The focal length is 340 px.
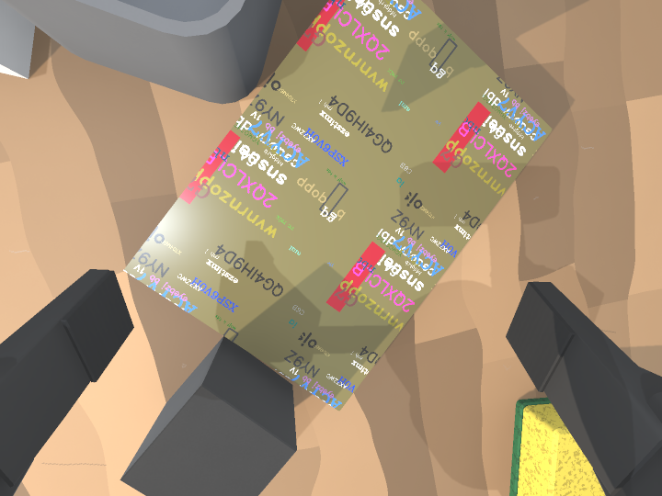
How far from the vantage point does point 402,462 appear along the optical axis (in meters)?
0.211

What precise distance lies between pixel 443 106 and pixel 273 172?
9.3cm

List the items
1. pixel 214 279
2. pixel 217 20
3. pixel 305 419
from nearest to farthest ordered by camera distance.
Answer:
pixel 217 20, pixel 214 279, pixel 305 419

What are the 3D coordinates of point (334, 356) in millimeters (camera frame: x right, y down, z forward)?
(2, 57, 178)

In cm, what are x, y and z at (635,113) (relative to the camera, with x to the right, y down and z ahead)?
(18.7, -8.3, 20.9)

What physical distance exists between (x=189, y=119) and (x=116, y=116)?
0.113ft

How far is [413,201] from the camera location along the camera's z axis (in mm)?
176

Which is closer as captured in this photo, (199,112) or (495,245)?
(199,112)

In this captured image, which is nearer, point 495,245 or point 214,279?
point 214,279

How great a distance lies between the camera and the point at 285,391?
0.180 m

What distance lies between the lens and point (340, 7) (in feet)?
0.527

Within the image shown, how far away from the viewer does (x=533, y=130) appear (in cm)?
18.1

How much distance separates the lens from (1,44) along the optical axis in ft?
0.471

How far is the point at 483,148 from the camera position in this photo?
0.178 meters

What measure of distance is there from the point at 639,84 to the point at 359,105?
181 millimetres

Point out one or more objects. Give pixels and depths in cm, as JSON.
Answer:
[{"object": "sponge", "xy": [547, 455], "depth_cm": 19.1}, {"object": "book", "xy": [343, 193], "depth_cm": 17.0}, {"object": "block", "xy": [219, 431], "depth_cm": 13.5}]

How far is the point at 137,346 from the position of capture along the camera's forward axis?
181 mm
